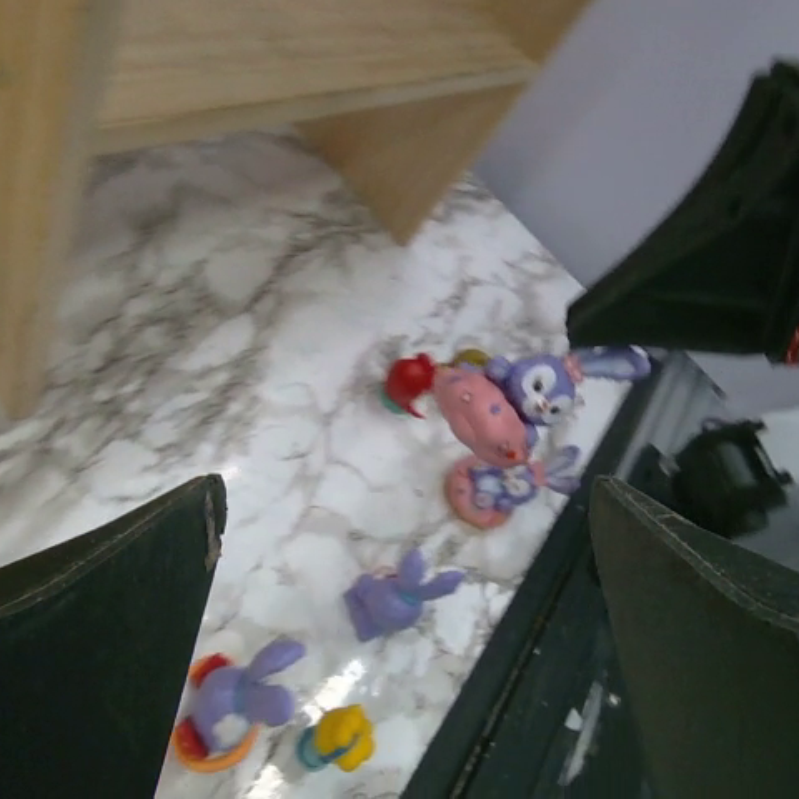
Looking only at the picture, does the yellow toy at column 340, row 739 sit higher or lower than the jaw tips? lower
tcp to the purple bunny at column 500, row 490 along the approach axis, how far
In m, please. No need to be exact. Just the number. 0.20
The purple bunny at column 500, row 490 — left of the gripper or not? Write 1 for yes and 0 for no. 0
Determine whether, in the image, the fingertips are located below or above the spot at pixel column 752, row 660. above
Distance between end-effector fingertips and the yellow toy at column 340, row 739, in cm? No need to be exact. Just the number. 25
